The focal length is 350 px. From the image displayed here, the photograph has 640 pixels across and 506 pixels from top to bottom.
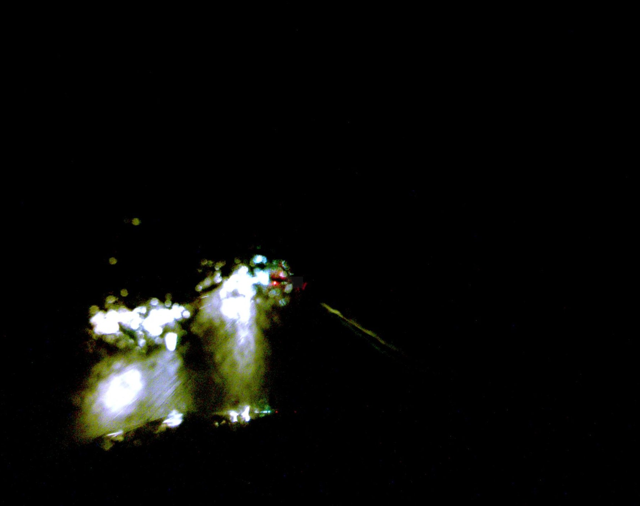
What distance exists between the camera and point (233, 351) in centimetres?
690

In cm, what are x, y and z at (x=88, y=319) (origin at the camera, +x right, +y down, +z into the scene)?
(-782, 220, 1083)

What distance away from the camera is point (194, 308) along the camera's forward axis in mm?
9524

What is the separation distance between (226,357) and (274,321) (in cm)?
495

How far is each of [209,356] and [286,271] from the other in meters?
20.6

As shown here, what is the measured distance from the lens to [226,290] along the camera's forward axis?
29.0 metres

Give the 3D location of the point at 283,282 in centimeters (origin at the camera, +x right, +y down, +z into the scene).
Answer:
(-286, 223, 2686)

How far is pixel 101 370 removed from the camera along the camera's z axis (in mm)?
5322

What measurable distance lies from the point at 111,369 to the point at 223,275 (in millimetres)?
35242

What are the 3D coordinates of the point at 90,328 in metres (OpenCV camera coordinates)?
(-6.91, 2.24, 9.66)

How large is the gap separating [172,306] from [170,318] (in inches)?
12.7

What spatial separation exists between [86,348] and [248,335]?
3789 mm

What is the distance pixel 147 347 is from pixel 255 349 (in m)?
3.26

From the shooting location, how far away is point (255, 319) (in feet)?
39.1

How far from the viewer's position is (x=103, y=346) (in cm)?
757

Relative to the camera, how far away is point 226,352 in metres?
6.73

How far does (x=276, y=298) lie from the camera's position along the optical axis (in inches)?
1052

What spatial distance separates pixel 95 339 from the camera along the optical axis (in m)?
8.09
